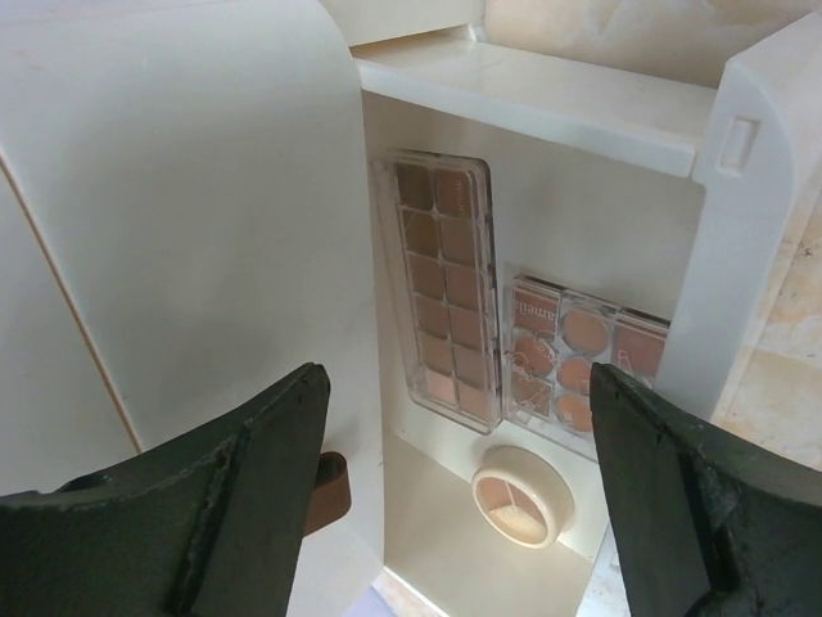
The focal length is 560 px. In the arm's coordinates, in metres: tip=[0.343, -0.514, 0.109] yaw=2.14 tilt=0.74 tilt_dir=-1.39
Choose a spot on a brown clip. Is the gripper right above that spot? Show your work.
Brown clip: pixel (330, 501)
Going straight down, the gripper lands at: (609, 259)
Error right in the picture ~ -0.028 m
Error up in the picture ~ -0.048 m
Picture right, in the arm's axes = (cos(yaw), sin(yaw)) = (cos(2.14), sin(2.14)) = (-0.539, 0.842)
Picture up, in the arm's axes = (-sin(yaw), cos(yaw)) = (-0.842, -0.539)
Move = error right * picture right + error up * picture up = -0.028 * (-0.539, 0.842) + (-0.048) * (-0.842, -0.539) = (0.056, 0.002) m
Goal = tip + move = (0.343, -0.514) + (0.056, 0.002) = (0.399, -0.512) m
Length of the move = sqrt(0.056**2 + 0.002**2) = 0.056 m
Lined up (within 0.02 m)? 0.056 >= 0.02, so no
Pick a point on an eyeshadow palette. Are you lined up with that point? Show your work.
Eyeshadow palette: pixel (568, 330)
Going straight down, the gripper lands at: (609, 259)
Error right in the picture ~ -0.005 m
Error up in the picture ~ -0.028 m
Picture right, in the arm's axes = (cos(yaw), sin(yaw)) = (cos(2.14), sin(2.14)) = (-0.539, 0.842)
Picture up, in the arm's axes = (-sin(yaw), cos(yaw)) = (-0.842, -0.539)
Move = error right * picture right + error up * picture up = -0.005 * (-0.539, 0.842) + (-0.028) * (-0.842, -0.539) = (0.026, 0.011) m
Goal = tip + move = (0.343, -0.514) + (0.026, 0.011) = (0.369, -0.503) m
Length of the move = sqrt(0.026**2 + 0.011**2) = 0.028 m
Lined up (within 0.02 m)? 0.028 >= 0.02, so no
